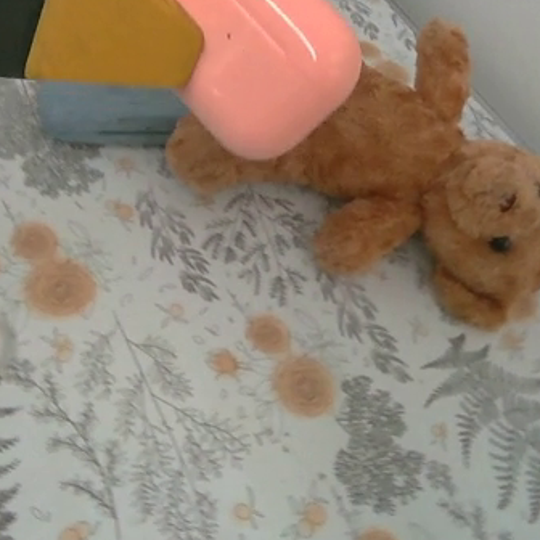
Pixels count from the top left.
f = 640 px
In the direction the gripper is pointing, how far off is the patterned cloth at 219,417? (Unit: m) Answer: Roughly 0.223 m
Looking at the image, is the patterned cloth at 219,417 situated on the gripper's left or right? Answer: Left
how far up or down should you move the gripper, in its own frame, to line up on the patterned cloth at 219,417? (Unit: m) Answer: Down 0.217 m
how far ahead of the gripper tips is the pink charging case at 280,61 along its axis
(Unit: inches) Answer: Roughly 3.4 in
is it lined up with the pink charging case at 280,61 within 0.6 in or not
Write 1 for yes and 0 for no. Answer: 0
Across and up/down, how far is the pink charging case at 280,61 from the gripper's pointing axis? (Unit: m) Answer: Right 0.008 m and up 0.035 m
